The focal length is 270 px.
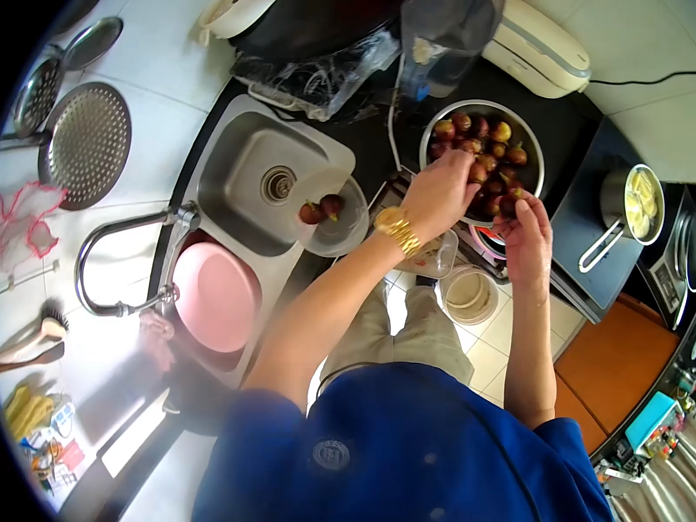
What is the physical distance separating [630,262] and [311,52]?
34.34 inches

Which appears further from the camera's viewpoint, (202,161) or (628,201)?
(202,161)

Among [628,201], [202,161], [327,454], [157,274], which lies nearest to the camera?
[327,454]

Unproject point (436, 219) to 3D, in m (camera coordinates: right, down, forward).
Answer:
(0.115, -0.055, 0.333)

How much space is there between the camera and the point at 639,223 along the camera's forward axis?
11.97 inches

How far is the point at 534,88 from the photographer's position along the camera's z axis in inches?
15.10

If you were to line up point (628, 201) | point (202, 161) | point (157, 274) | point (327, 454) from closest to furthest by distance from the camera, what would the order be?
point (327, 454)
point (628, 201)
point (202, 161)
point (157, 274)

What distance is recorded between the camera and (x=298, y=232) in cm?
52.8

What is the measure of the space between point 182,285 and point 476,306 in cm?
133.7

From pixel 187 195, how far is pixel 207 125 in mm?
185

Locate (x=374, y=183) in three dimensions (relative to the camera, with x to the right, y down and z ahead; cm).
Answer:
(4.9, -15.6, 52.1)

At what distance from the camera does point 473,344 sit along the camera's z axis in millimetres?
1402

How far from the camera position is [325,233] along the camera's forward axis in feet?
1.790

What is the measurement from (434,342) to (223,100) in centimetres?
79.3

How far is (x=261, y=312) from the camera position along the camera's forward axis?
2.094 feet

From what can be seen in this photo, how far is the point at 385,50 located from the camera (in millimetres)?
425

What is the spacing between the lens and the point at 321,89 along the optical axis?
1.428ft

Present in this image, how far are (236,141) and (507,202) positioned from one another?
25.07 inches

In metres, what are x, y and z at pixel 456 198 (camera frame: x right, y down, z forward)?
(0.141, -0.085, 0.327)

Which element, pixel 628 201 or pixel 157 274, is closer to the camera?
pixel 628 201

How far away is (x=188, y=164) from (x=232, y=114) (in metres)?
0.171

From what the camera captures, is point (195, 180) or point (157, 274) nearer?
point (195, 180)

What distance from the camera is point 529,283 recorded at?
312 millimetres
